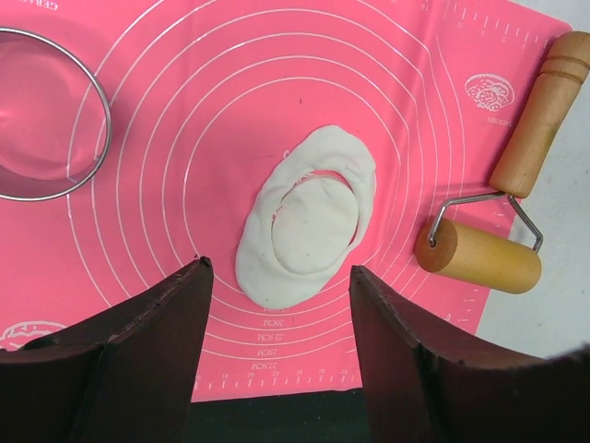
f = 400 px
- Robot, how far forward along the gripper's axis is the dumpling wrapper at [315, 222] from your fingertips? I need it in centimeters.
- About 8.6 cm along the axis.
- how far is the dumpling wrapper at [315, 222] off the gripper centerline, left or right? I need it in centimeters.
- Around 1.9 cm to the right.
